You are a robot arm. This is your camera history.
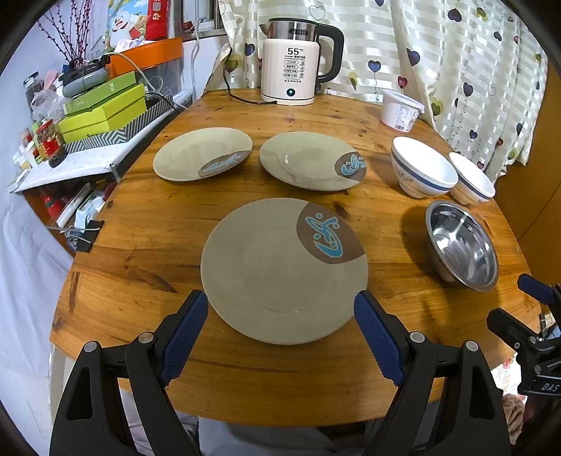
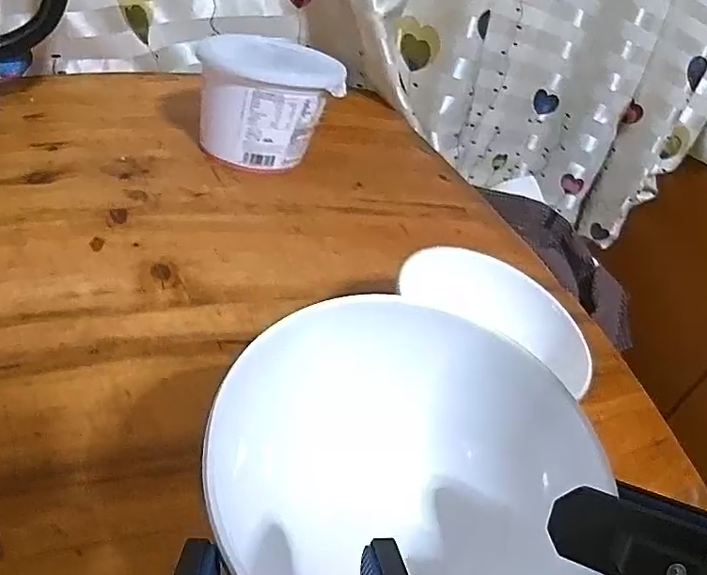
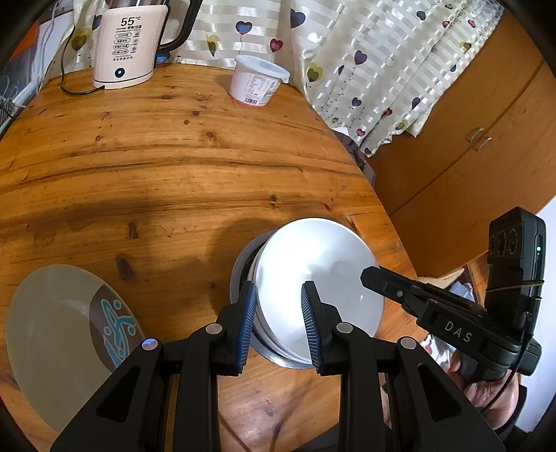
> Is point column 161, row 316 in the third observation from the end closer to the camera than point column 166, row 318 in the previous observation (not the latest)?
yes
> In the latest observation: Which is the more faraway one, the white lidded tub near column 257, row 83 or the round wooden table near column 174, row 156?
white lidded tub
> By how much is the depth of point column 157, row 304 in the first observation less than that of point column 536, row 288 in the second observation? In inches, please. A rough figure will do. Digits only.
6
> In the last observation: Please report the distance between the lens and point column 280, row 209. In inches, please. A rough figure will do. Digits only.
11
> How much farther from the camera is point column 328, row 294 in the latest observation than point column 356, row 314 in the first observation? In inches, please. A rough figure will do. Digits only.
3
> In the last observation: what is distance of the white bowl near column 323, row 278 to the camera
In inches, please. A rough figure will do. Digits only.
7
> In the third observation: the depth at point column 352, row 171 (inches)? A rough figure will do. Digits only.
16
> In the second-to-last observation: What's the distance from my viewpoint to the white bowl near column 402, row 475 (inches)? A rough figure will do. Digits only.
7
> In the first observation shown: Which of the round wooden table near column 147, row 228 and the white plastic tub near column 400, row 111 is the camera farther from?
white plastic tub
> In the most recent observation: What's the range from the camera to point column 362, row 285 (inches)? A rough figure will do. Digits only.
7
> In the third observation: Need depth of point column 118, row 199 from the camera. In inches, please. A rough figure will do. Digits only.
7
